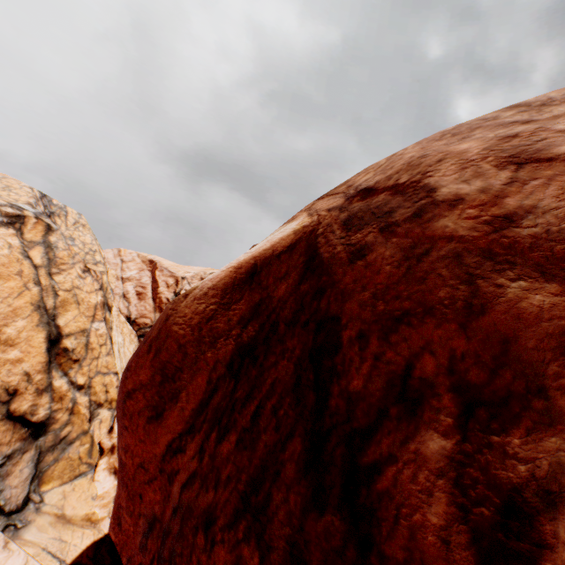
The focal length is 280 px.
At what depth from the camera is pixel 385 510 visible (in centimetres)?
156

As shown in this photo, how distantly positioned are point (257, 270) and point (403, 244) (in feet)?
4.94

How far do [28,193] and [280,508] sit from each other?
87.2ft

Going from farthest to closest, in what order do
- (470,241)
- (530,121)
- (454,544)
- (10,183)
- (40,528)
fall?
(10,183), (40,528), (530,121), (470,241), (454,544)

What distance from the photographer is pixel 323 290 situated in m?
2.38

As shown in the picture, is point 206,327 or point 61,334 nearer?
point 206,327

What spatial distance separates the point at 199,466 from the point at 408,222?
286cm

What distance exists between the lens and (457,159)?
2.21 m

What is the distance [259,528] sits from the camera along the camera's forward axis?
2070 mm

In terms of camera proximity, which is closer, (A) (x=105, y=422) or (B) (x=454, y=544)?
(B) (x=454, y=544)

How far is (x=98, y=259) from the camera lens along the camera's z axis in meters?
24.4

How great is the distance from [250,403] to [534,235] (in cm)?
241

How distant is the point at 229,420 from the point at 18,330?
65.3 ft

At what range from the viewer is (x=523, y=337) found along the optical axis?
4.84 feet

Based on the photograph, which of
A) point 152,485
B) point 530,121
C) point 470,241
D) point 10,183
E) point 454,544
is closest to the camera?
point 454,544

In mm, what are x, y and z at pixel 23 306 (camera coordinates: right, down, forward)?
(-15105, 1415, 16469)

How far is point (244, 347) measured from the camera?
2.84 m

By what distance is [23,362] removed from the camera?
16.2 metres

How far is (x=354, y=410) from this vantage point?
1967 millimetres

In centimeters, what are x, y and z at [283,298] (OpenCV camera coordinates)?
(1, 16, 274)

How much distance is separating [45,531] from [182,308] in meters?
22.0

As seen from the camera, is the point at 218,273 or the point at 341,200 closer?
the point at 341,200

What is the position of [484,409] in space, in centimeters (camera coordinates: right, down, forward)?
(107, 67, 150)
